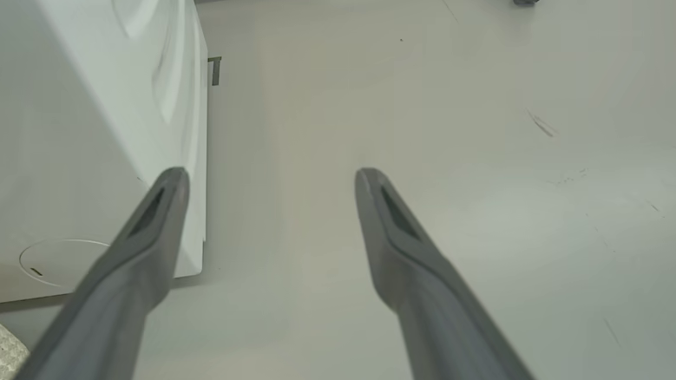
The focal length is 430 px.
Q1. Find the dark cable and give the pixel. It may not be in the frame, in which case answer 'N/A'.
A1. N/A

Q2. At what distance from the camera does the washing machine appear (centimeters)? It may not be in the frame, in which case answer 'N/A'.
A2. 20.8 centimetres

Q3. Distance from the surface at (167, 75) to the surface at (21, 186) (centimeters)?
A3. 21.4 centimetres

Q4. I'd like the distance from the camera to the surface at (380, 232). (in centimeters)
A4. 10.5 centimetres

